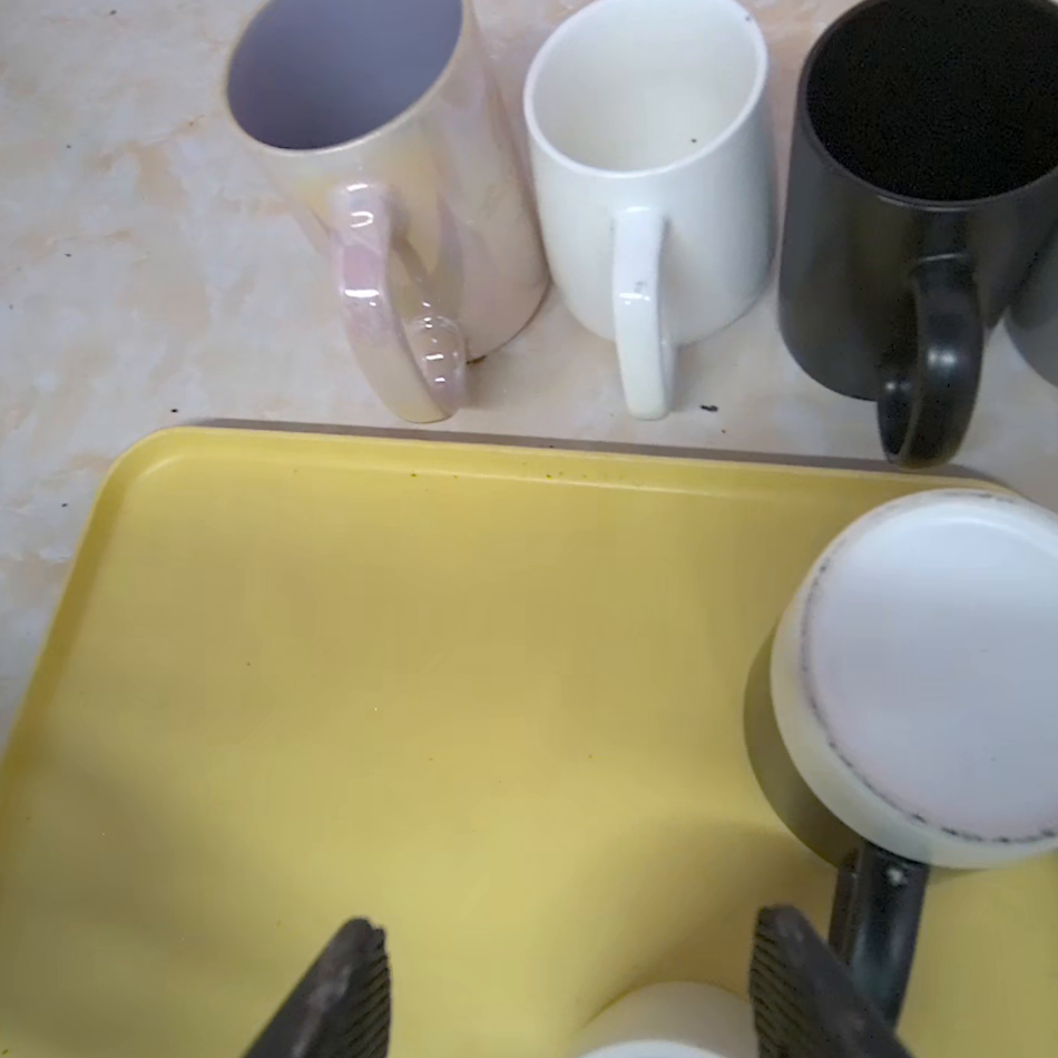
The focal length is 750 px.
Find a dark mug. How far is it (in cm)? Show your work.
Position in the image: (957, 77)
Edges: (792, 149), (1034, 259)
Apparent size = sqrt((1034 - 792)^2 + (259 - 149)^2) = 266 px
Physical size ≈ 7.6 cm
Distance = focal length * physical size / apparent size = 750 * 7.6 / 266 = 21.4 cm
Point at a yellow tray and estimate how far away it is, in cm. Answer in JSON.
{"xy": [385, 694], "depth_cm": 28.0}
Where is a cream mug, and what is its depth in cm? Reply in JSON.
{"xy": [645, 91], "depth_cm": 27.9}
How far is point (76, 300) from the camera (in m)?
0.394
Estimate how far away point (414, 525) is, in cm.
30.2
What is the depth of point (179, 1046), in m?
0.252
